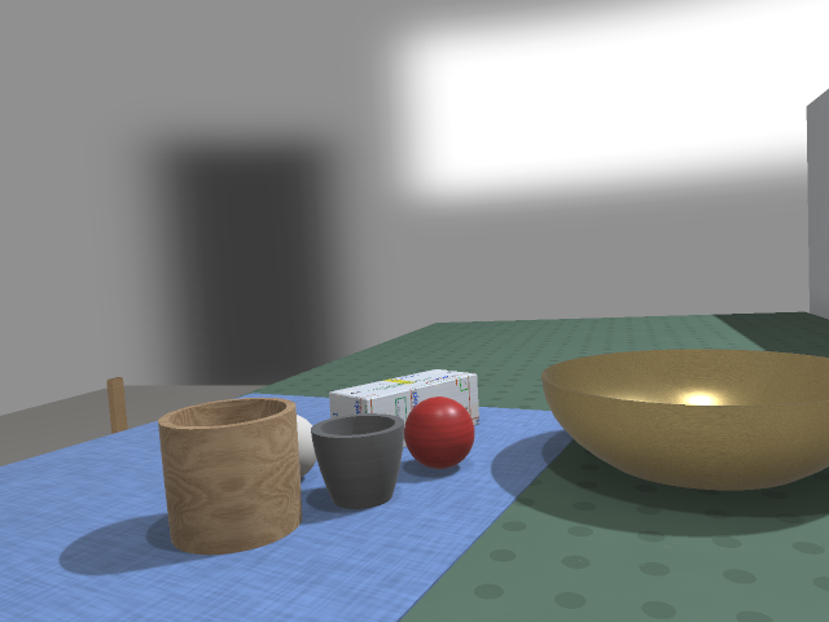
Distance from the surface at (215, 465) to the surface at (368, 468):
3.0 inches
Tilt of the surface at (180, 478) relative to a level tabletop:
89°
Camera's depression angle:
4°
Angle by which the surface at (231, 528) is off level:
88°
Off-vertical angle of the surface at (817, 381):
18°
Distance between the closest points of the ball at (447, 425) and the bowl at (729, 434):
1.8 inches
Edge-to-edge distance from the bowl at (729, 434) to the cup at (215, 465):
5.6 inches
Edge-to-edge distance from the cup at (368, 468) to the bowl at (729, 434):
3.4 inches
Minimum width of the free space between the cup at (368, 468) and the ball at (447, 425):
0.7 inches
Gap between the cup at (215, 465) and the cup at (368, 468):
0.3 inches
